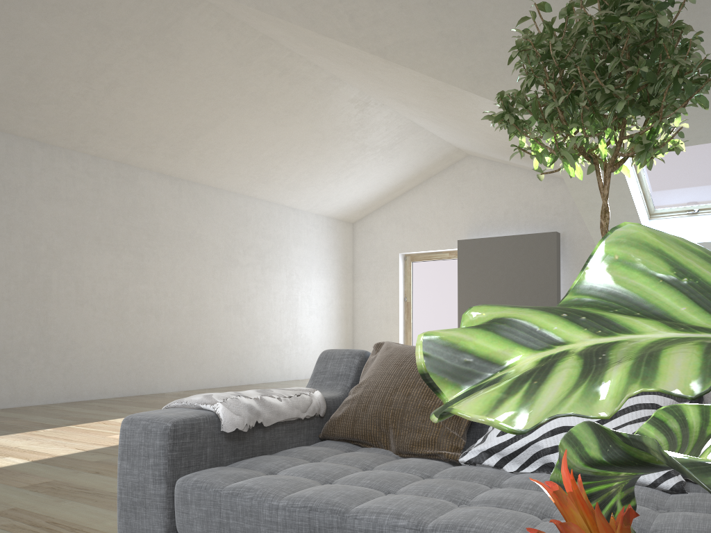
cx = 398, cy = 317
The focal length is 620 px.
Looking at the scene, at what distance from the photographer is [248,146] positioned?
7.84m

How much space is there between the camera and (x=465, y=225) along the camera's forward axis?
33.3 feet

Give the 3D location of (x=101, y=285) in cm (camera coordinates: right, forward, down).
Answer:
(-340, 706, -37)

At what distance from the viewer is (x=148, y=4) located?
528 cm

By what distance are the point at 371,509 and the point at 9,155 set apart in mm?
6664

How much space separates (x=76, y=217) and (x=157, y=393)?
2.29 metres

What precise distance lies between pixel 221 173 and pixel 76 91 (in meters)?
2.39

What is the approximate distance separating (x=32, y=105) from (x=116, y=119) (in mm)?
790

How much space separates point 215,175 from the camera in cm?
824

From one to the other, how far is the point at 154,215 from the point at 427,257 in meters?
4.68

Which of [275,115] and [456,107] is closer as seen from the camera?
[456,107]

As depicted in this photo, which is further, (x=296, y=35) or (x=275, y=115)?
(x=275, y=115)

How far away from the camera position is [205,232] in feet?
27.5

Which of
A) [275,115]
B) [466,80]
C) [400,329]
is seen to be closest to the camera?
[466,80]

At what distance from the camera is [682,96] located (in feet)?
6.45

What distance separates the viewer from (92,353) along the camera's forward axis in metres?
6.96

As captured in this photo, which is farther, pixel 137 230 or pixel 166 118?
pixel 137 230

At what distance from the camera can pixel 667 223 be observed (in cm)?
740

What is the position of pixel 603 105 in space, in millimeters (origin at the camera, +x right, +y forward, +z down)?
(654, 1962, -677)

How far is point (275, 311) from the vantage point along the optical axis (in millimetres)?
9523

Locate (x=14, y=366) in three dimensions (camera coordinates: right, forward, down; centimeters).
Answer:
(-388, 625, 49)

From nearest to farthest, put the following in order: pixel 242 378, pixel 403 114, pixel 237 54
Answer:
pixel 237 54 → pixel 403 114 → pixel 242 378

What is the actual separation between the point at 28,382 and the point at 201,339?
7.51 ft
